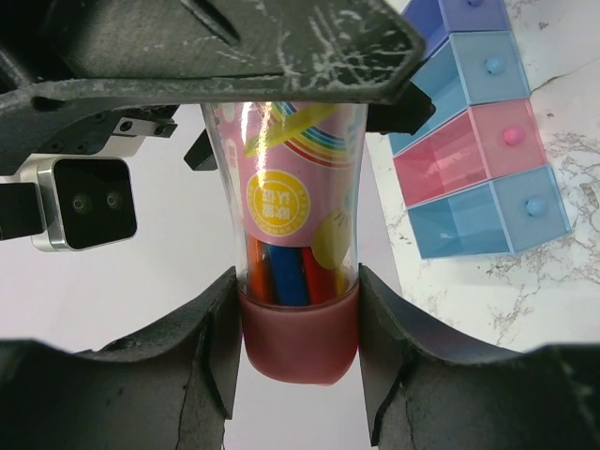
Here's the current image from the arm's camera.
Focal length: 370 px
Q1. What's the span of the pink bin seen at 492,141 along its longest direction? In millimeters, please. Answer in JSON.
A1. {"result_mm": 179}

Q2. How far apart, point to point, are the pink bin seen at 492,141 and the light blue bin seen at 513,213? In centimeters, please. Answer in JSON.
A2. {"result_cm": 7.3}

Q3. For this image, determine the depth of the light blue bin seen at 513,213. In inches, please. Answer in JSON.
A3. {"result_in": 13.8}

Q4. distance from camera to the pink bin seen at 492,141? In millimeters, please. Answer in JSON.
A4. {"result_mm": 359}

